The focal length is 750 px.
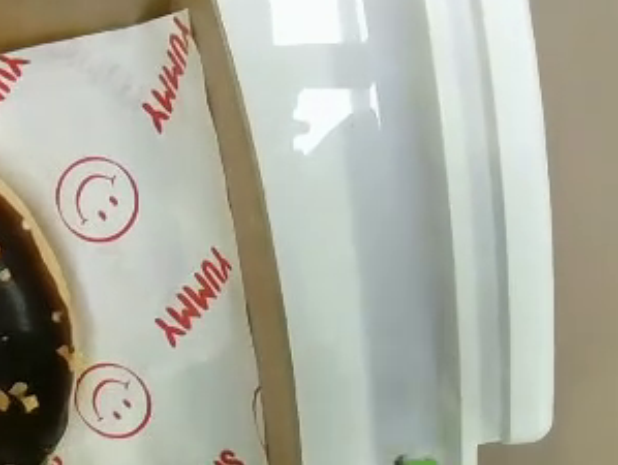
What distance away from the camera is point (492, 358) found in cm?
14.0

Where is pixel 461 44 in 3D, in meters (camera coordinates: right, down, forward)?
(0.028, -0.033, 0.130)

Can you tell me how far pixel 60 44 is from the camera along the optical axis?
0.464 ft

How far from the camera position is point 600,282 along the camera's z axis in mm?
166

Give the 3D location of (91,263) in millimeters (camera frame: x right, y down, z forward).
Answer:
(-45, 6, 152)

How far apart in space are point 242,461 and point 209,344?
1.10 inches

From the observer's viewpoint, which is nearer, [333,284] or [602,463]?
[333,284]

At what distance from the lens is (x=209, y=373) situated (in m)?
0.157

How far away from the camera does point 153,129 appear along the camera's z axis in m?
0.146

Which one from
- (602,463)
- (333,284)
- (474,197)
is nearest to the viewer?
(474,197)

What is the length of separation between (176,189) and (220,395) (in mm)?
46

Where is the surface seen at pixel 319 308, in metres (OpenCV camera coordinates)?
(0.002, 0.016, 0.156)

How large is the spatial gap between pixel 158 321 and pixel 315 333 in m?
0.033

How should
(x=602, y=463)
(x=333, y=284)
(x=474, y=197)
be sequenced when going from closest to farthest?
(x=474, y=197), (x=333, y=284), (x=602, y=463)

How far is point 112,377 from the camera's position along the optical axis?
157 millimetres

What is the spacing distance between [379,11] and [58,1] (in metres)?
0.061

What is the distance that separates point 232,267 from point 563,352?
0.080m

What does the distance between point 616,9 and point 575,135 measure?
0.030m

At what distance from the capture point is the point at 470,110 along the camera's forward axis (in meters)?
0.132

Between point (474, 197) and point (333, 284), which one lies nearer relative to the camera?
point (474, 197)

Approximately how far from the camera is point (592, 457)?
0.575 ft

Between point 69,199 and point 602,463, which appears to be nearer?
point 69,199

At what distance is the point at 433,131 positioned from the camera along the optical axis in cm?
13.8
